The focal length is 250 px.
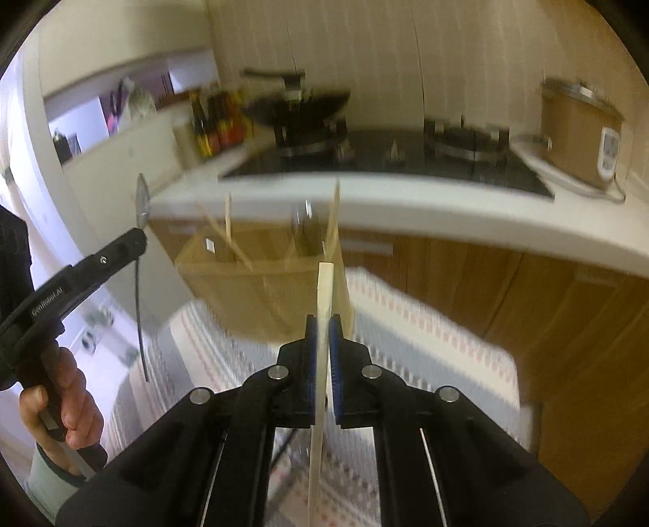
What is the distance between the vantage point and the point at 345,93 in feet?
1.674

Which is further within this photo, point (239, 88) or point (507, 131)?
point (239, 88)

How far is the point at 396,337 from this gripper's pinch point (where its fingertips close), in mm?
192

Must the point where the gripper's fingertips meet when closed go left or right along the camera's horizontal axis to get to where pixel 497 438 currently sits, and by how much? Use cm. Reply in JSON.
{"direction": "right", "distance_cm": 4.7}

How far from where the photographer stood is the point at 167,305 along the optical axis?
0.785 meters

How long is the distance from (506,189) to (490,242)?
3.90 inches

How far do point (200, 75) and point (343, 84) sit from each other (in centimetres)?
66.5

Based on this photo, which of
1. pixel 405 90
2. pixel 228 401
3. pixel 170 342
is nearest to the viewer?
pixel 228 401

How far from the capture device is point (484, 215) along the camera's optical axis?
11.56 inches

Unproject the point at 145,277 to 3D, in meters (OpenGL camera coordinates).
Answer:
(-0.600, -0.048, -0.690)

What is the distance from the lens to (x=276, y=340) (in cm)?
31.8

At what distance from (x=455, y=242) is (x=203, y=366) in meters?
0.426

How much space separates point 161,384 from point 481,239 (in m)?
0.537

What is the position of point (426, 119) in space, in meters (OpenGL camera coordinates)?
(0.250, 0.348, -0.493)

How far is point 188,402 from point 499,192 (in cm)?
43.8

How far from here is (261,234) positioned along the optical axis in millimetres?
285

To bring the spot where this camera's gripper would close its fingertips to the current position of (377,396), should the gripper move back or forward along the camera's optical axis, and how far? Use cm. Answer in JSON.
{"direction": "back", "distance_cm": 6.0}

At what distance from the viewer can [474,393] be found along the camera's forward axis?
0.209 metres

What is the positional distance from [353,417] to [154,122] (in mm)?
945

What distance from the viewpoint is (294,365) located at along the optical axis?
0.279 feet

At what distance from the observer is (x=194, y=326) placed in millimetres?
368

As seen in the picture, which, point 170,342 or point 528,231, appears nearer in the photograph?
point 528,231

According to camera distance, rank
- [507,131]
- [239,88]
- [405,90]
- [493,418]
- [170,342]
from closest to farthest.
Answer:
[493,418]
[170,342]
[507,131]
[405,90]
[239,88]

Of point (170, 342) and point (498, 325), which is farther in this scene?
point (498, 325)

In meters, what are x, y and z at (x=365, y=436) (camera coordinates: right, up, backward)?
(0.043, -0.178, -0.209)

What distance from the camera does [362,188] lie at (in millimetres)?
372

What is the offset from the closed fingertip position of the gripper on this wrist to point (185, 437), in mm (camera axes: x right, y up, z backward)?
(-39, -11, 81)
